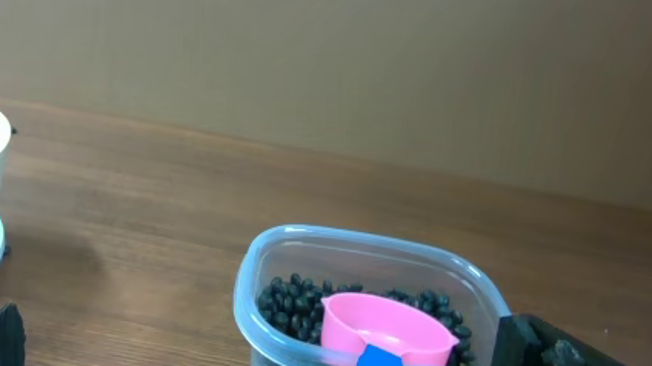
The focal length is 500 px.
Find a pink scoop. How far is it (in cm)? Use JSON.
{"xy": [366, 319], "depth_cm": 30.9}
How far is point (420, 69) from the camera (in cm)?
59.0
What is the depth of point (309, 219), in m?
0.491
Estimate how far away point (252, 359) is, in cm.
27.4
